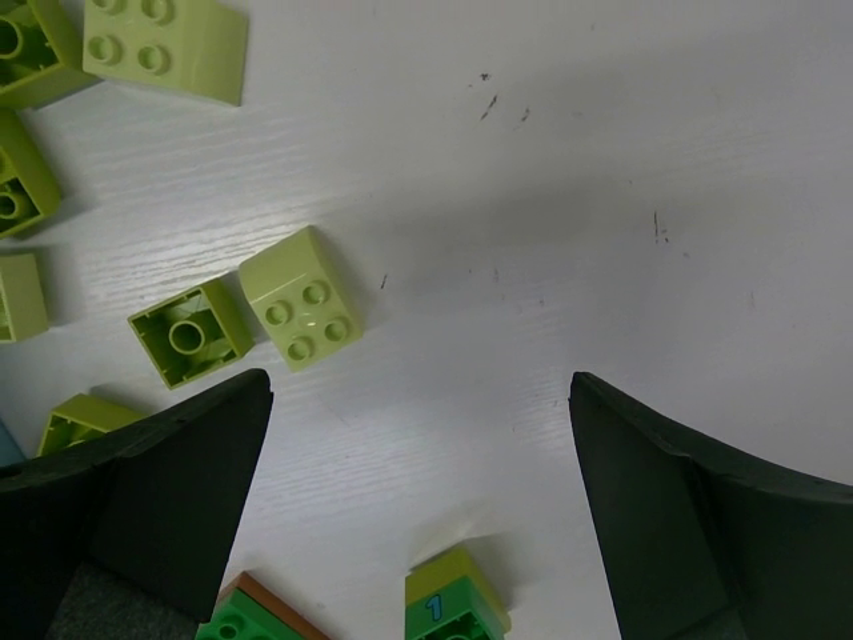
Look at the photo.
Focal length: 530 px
Input: If a robot misplaced the yellow-green lego located at x=181, y=46 onto the green lego located at x=40, y=40's location, which direction in the image fixes it, right or left?
Output: right
Input: Would it be a mistake to describe the yellow-green lego located at x=181, y=46 as being to the right of the green lego located at x=40, y=40 in this photo?
Output: no
